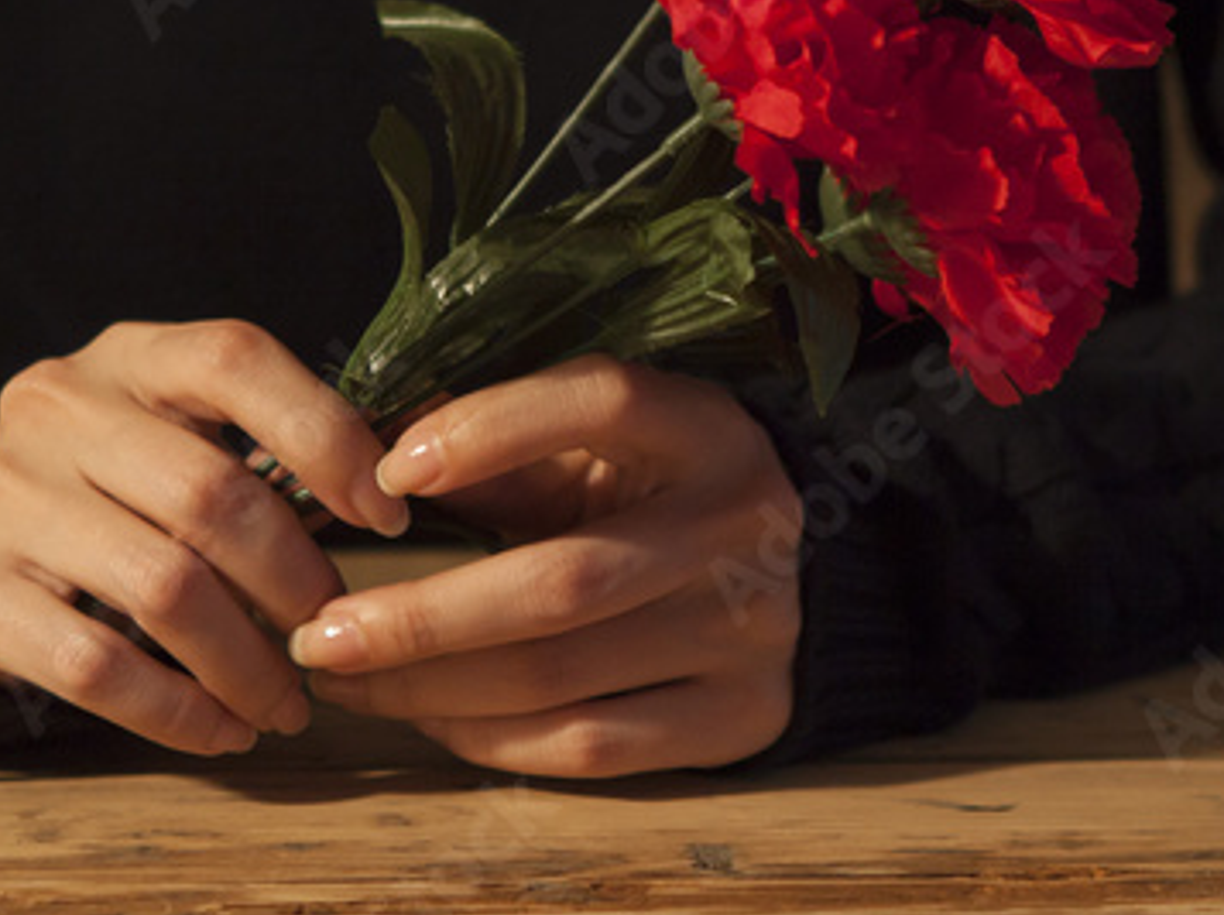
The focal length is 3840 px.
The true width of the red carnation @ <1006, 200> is 78 mm.
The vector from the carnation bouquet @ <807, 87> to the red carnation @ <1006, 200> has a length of 51 mm.
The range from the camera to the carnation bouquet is 780 mm.
